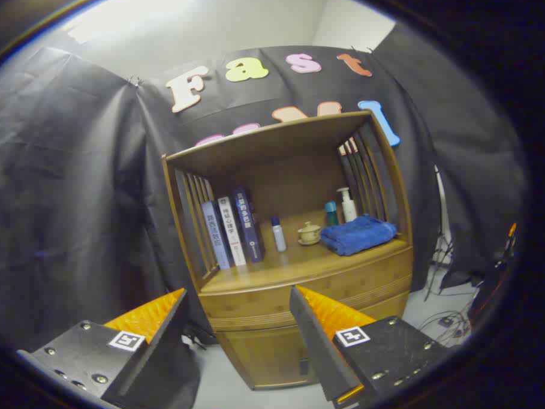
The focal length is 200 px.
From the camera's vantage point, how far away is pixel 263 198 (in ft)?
2.541

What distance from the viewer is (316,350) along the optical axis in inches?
2.86

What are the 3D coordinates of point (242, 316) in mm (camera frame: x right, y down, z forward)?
(-61, 307, 394)

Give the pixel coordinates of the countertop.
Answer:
(289, 268)

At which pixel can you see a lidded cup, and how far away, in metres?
(309, 233), 0.666 metres

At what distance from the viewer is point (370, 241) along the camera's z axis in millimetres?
466

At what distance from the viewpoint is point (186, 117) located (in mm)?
846

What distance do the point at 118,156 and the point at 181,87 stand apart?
0.608 meters

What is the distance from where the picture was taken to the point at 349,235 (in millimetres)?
490

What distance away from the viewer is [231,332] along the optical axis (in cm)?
39.3

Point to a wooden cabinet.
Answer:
(259, 302)

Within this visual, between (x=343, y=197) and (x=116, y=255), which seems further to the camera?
(x=343, y=197)

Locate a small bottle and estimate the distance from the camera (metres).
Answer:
(278,234), 0.673 metres

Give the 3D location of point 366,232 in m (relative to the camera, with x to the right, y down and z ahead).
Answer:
(0.258, 0.080, 0.485)

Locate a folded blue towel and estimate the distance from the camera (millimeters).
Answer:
[357,234], 489 millimeters

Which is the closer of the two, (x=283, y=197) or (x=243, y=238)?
(x=243, y=238)

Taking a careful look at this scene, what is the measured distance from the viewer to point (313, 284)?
1.307 ft

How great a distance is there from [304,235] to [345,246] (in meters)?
0.220

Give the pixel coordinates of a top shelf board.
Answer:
(271,140)

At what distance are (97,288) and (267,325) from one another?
19.69 inches

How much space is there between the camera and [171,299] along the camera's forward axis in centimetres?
10.7

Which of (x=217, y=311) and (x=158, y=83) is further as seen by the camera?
(x=158, y=83)

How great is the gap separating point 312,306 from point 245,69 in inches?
48.09
